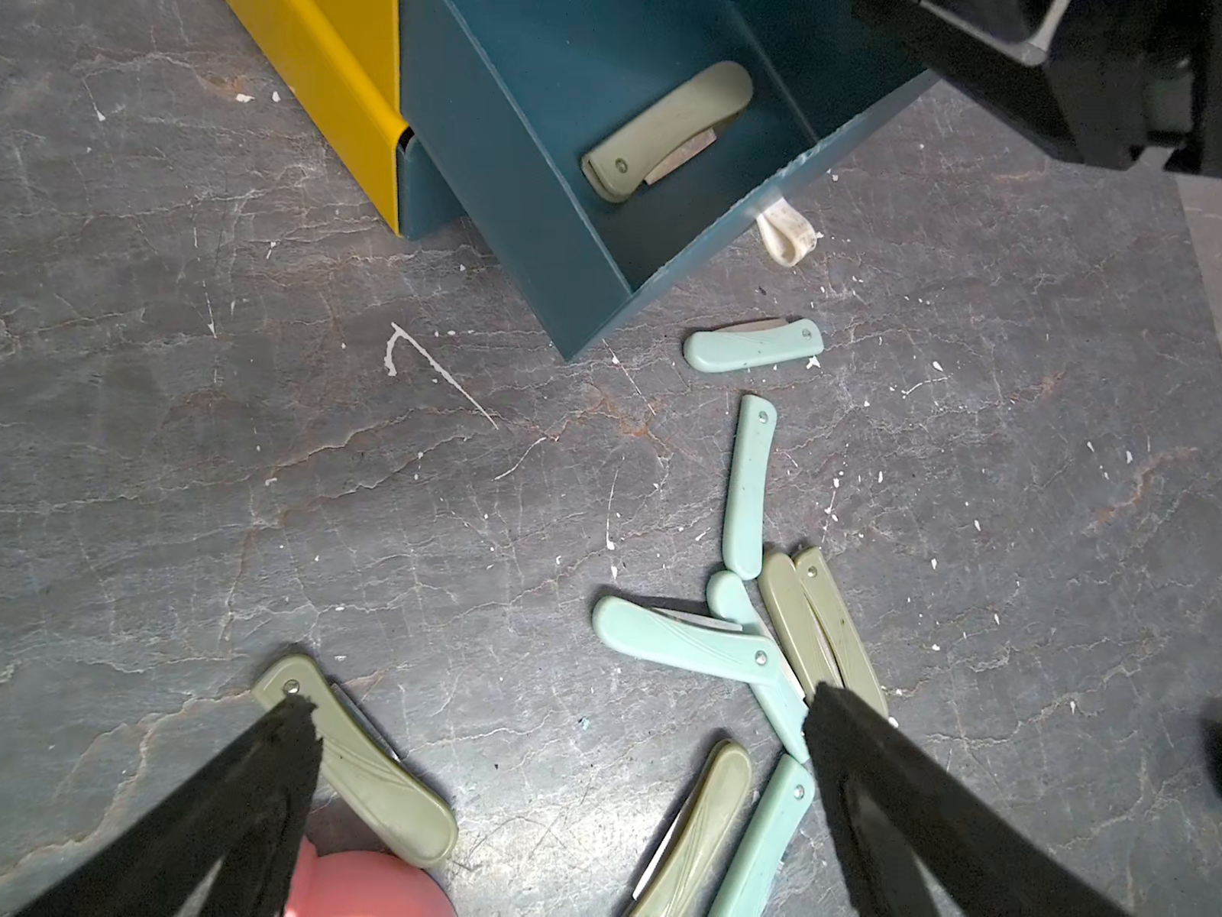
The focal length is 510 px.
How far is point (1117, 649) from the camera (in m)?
0.362
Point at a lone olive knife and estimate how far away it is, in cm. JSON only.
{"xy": [374, 778], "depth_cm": 20.3}
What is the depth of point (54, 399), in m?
0.204
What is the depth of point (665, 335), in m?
0.297
